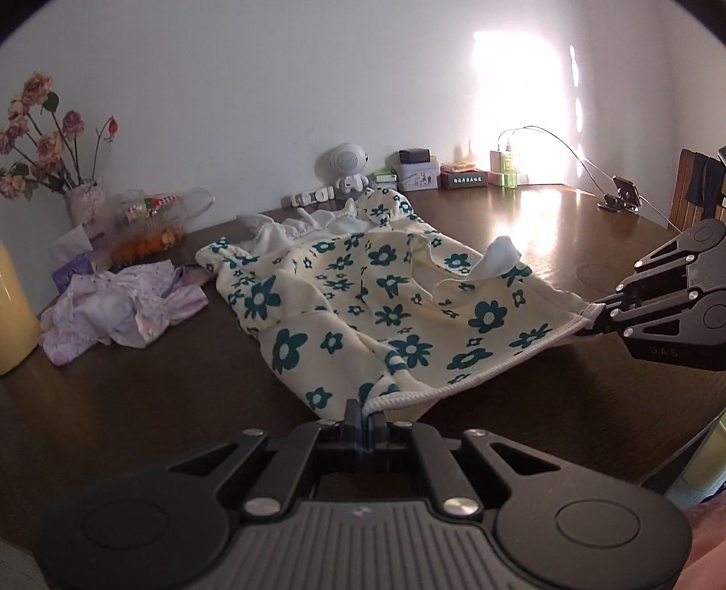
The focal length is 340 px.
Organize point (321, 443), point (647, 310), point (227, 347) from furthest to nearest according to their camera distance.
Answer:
point (227, 347) → point (647, 310) → point (321, 443)

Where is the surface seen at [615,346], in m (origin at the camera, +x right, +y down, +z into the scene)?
(0.213, 0.017, 0.224)

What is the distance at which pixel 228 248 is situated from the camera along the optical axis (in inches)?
16.54

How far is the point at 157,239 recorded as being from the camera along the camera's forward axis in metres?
0.646

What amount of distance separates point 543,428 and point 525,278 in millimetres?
104

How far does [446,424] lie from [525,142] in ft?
2.503

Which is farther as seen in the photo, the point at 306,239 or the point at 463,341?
the point at 306,239

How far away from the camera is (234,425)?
8.74 inches

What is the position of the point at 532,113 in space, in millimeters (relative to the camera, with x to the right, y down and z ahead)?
(457, -571, 680)

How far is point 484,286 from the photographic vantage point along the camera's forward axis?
0.779 feet

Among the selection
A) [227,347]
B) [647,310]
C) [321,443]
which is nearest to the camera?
[321,443]

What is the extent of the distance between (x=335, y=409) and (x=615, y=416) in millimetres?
185

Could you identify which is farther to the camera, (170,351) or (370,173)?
(370,173)

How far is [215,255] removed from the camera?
409 mm

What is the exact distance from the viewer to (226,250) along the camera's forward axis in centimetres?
41.7

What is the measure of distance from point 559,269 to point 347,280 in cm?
24.5

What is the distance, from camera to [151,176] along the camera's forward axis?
26.48 inches

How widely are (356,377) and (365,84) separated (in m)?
0.743

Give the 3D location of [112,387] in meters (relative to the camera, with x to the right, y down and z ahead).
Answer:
(-0.258, 0.063, 0.273)

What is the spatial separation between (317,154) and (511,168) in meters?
0.456

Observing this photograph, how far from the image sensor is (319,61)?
588 mm

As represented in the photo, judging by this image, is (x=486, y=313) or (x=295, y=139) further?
(x=295, y=139)

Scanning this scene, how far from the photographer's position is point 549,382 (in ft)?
0.690
